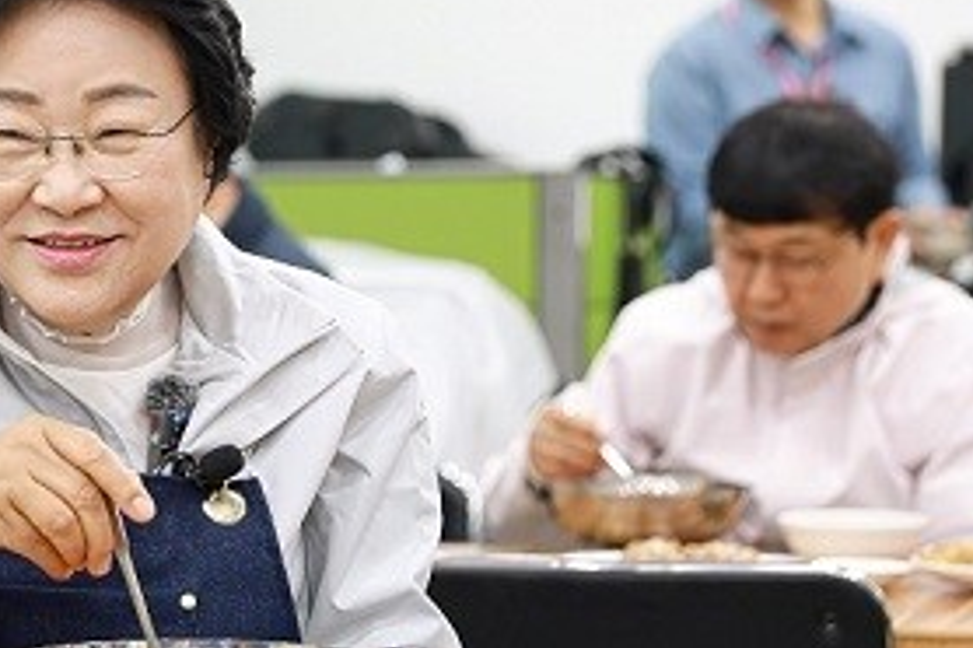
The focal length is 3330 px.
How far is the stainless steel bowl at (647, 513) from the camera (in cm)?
386.3
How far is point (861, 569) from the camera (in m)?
3.65
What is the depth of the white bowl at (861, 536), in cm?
376.0
